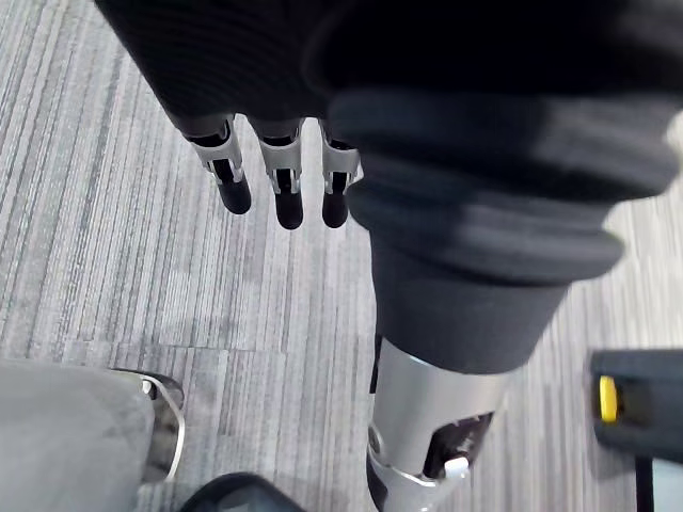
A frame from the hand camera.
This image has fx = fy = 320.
[request] Tell me if the point at (195, 410) is nearer to the camera than 20 cm.
[reply] no
[request] Which is farther out, the point at (528, 334) or the point at (235, 464)?
[reply] the point at (235, 464)
[request] Now find how far the point at (195, 410) is from the point at (267, 211).
[reply] 32 cm
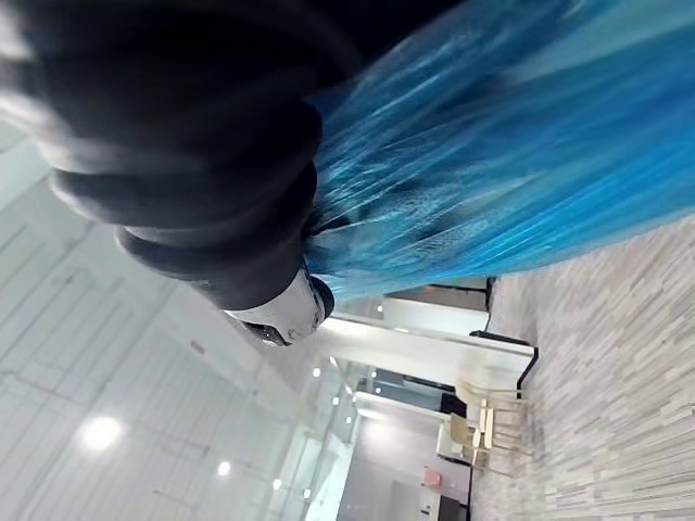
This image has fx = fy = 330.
[request] Tell me if the point at (326, 172) is nearer to the camera than 4.1 cm.
[reply] no
[request] Which is farther out, the point at (645, 94) or the point at (433, 253)?
[reply] the point at (433, 253)
[request] Now find how far the point at (408, 130) is from the point at (645, 94).
[reply] 5 cm
